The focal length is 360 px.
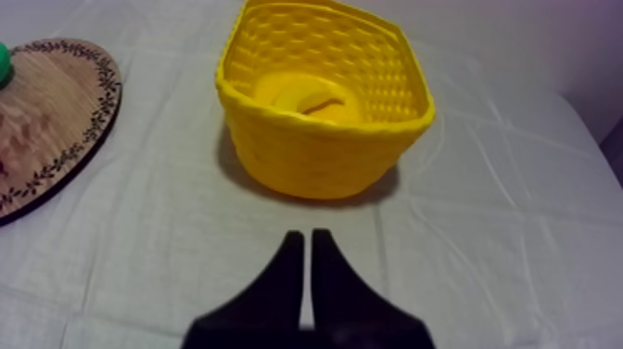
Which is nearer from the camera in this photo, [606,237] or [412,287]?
[412,287]

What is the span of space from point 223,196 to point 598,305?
451mm

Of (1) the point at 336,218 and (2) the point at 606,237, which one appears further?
(2) the point at 606,237

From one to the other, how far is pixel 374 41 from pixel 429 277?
0.271 m

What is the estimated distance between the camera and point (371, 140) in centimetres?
25.4

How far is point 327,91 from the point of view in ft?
1.421

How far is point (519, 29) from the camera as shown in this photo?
600 millimetres

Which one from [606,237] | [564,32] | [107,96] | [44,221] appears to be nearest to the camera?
[44,221]

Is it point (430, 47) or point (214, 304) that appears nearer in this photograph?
point (214, 304)

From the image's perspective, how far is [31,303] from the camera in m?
0.196

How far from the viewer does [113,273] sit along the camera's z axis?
236 mm

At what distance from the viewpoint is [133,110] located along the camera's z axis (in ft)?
1.135

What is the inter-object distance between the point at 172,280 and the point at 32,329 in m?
0.124

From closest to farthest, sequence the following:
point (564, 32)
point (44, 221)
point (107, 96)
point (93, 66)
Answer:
point (44, 221), point (107, 96), point (93, 66), point (564, 32)

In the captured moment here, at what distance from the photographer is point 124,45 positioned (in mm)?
416

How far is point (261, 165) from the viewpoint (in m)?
0.294

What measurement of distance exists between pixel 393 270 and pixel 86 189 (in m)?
0.283

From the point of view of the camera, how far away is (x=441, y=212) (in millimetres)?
361

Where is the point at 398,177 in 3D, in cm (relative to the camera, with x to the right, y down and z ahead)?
(8.1, 0.2, 37.6)

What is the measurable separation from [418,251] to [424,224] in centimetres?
3.3

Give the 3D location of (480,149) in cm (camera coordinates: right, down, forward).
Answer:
(21.4, -3.5, 45.2)

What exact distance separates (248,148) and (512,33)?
1.999 feet

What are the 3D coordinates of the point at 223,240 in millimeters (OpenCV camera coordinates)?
(-79, 53, 282)
